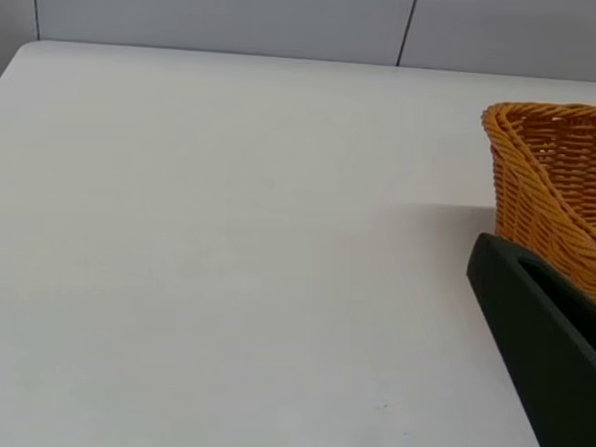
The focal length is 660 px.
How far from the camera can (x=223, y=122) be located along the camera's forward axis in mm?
607

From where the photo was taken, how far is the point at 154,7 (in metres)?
0.692

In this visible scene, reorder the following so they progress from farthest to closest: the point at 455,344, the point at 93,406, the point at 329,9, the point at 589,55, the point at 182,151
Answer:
the point at 589,55 → the point at 329,9 → the point at 182,151 → the point at 455,344 → the point at 93,406

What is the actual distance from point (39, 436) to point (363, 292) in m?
0.229

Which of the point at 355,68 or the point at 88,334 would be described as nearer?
the point at 88,334

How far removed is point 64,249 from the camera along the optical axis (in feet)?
1.402

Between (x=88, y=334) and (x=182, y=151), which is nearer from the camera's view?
(x=88, y=334)

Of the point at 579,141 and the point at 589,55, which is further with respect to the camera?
the point at 589,55

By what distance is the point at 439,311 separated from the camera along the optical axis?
44.4 cm

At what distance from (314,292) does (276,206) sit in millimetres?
100

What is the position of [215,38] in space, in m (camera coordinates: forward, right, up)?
(0.722, -0.092, 0.199)

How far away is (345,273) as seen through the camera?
1.506ft

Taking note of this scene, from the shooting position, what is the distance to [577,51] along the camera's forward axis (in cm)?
78.5

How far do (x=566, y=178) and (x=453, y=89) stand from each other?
246 mm

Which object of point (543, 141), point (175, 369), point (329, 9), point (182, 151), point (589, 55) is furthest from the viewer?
point (589, 55)

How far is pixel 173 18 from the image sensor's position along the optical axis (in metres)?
0.703

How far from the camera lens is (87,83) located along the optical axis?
2.065ft

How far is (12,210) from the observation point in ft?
1.486

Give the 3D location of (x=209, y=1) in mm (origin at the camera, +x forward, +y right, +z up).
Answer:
(697, -95, 230)

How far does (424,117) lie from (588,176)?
7.46 inches

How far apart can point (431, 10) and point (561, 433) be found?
0.688m

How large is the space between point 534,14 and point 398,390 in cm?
51.8

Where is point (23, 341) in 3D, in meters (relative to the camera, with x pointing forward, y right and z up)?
(0.357, -0.160, -0.068)
